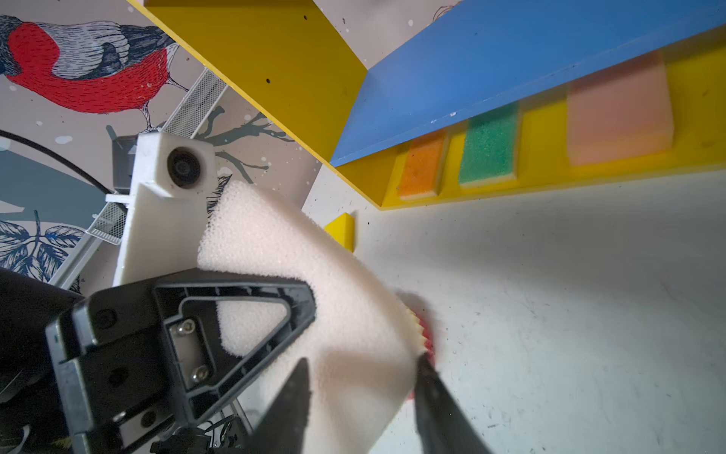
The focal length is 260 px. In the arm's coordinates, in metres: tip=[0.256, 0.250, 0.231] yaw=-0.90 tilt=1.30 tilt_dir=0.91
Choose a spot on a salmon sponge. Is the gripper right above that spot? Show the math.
Salmon sponge: at (361, 347)
Spot straight below the gripper: (370, 372)
Gap right in the picture ≈ 0.001 m
Gap up in the picture ≈ 0.007 m
Picture right, in the arm's axes = (cos(yaw), sin(yaw)) = (cos(-0.90), sin(-0.90)) = (0.622, -0.783)
Picture up, in the arm's axes = (-sin(yaw), cos(yaw)) = (0.783, 0.622)
Move = gap right × picture right + gap up × picture up = 0.001 × (0.622, -0.783) + 0.007 × (0.783, 0.622) = (0.006, 0.004) m
Target = tip + move = (0.256, 0.250) + (0.006, 0.004) = (0.262, 0.254) m
Length of the move = √(0.006² + 0.004²) = 0.007 m
Lined up (within 0.02 m)? 0.007 < 0.02, so yes
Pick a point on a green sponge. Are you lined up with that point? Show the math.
Green sponge: at (492, 133)
Spot straight below the gripper: (370, 372)
Gap right in the picture ≈ 0.089 m
Gap up in the picture ≈ 0.289 m
Picture right, in the arm's axes = (cos(yaw), sin(yaw)) = (cos(-0.90), sin(-0.90)) = (0.622, -0.783)
Picture up, in the arm's axes = (-sin(yaw), cos(yaw)) = (0.783, 0.622)
Move = gap right × picture right + gap up × picture up = 0.089 × (0.622, -0.783) + 0.289 × (0.783, 0.622) = (0.282, 0.110) m
Target = tip + move = (0.256, 0.250) + (0.282, 0.110) = (0.538, 0.360) m
Length of the move = √(0.282² + 0.110²) = 0.303 m
Lined up (within 0.02 m)? 0.303 ≥ 0.02, so no
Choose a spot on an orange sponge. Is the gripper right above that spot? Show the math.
Orange sponge: at (427, 152)
Spot straight below the gripper: (370, 372)
Gap right in the picture ≈ -0.002 m
Gap up in the picture ≈ 0.341 m
Picture right, in the arm's axes = (cos(yaw), sin(yaw)) = (cos(-0.90), sin(-0.90)) = (0.622, -0.783)
Picture up, in the arm's axes = (-sin(yaw), cos(yaw)) = (0.783, 0.622)
Move = gap right × picture right + gap up × picture up = -0.002 × (0.622, -0.783) + 0.341 × (0.783, 0.622) = (0.266, 0.214) m
Target = tip + move = (0.256, 0.250) + (0.266, 0.214) = (0.522, 0.464) m
Length of the move = √(0.266² + 0.214²) = 0.341 m
Lined up (within 0.02 m)? 0.341 ≥ 0.02, so no
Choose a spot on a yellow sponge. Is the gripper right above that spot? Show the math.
Yellow sponge: at (341, 229)
Spot straight below the gripper: (370, 372)
Gap right in the picture ≈ -0.212 m
Gap up in the picture ≈ 0.312 m
Picture right, in the arm's axes = (cos(yaw), sin(yaw)) = (cos(-0.90), sin(-0.90)) = (0.622, -0.783)
Picture up, in the arm's axes = (-sin(yaw), cos(yaw)) = (0.783, 0.622)
Move = gap right × picture right + gap up × picture up = -0.212 × (0.622, -0.783) + 0.312 × (0.783, 0.622) = (0.112, 0.360) m
Target = tip + move = (0.256, 0.250) + (0.112, 0.360) = (0.368, 0.610) m
Length of the move = √(0.112² + 0.360²) = 0.377 m
Lined up (within 0.02 m)? 0.377 ≥ 0.02, so no
